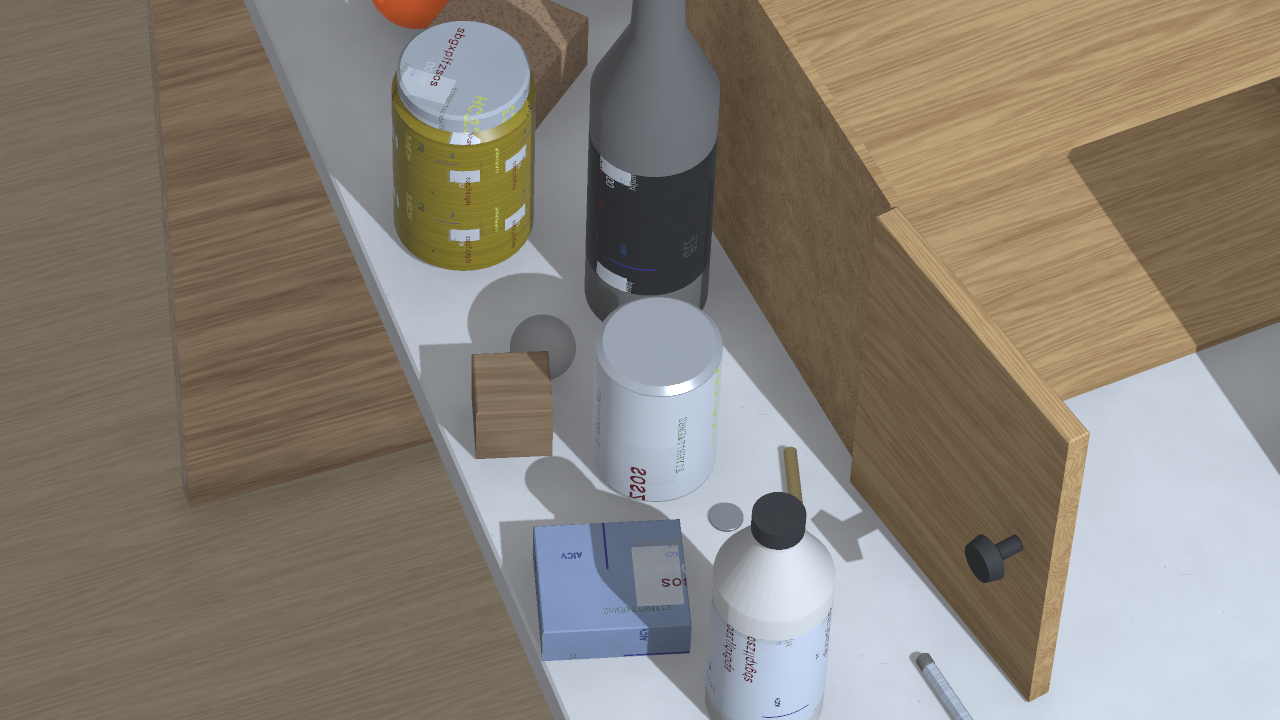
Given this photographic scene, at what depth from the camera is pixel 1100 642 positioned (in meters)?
2.90

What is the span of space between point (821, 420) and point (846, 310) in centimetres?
11.5

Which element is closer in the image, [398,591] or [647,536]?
[647,536]

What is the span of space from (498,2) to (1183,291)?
46.7cm

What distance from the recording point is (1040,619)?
9.215 feet

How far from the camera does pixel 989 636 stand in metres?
2.88

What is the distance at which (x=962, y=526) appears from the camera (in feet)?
9.35

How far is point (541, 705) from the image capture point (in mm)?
3872

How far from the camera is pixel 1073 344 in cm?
303.2

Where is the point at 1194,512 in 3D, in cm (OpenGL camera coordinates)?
(32.9, -9.1, -296.4)

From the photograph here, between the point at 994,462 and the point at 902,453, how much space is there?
11.6 cm

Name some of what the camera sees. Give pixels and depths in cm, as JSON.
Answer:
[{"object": "block", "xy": [512, 405], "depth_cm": 294.2}, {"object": "coin", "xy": [726, 517], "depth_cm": 295.0}]

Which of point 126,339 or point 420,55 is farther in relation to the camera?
point 126,339

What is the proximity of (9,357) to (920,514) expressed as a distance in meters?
1.36

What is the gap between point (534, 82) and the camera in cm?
299.5

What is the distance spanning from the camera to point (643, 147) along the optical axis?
2.90 meters

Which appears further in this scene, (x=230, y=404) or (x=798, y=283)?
(x=230, y=404)

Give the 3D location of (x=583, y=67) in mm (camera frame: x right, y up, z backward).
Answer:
(-36, 185, -3165)
